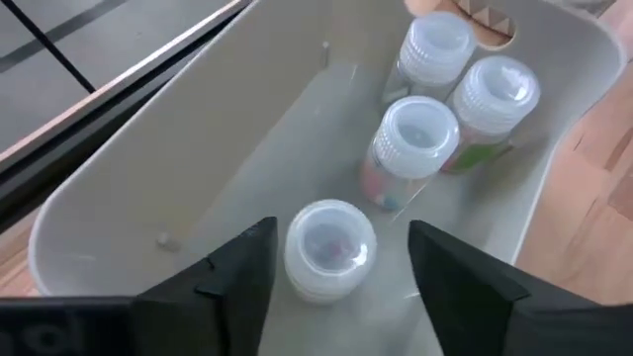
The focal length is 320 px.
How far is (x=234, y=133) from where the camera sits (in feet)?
0.549

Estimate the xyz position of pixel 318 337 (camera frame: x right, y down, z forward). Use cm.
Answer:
(0.0, 7.9, 16.0)

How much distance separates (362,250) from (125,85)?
18.6cm

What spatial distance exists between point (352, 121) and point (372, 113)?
0.050 ft

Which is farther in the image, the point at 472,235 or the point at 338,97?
the point at 338,97

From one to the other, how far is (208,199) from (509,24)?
0.177 metres

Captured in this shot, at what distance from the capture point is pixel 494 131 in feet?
0.480

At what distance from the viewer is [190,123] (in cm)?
13.4

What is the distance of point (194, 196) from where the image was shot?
0.164m

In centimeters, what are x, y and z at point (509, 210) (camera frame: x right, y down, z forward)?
(8.4, 1.3, 14.1)

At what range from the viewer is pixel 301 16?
6.60 inches

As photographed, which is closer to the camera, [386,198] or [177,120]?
[177,120]

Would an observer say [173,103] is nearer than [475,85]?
Yes

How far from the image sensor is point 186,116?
0.427 feet

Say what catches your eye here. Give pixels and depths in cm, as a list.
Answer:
- cut-out handle [491,24]: 23.8 cm
- pill bottle [329,246]: 12.2 cm
- basket [148,178]: 13.0 cm

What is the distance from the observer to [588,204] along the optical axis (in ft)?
0.643

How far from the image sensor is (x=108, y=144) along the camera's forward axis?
0.107m

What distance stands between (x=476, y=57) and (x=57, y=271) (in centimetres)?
19.9
